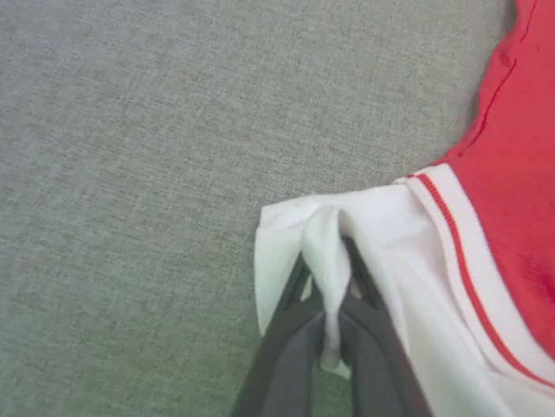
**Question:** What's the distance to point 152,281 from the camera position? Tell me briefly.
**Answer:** Seen from the camera, point 152,281 lies at a depth of 11.6 centimeters.

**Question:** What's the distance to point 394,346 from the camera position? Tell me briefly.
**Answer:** Seen from the camera, point 394,346 lies at a depth of 6.9 centimeters.

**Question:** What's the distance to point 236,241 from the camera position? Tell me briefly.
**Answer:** Seen from the camera, point 236,241 lies at a depth of 12.2 centimeters.

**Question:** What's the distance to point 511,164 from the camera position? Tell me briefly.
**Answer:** Seen from the camera, point 511,164 lies at a depth of 14.3 centimeters.

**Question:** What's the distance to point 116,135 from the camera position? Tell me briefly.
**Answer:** Seen from the camera, point 116,135 lies at a depth of 13.5 centimeters.

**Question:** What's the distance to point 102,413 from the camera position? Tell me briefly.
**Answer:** Seen from the camera, point 102,413 lies at a depth of 10.2 centimeters.

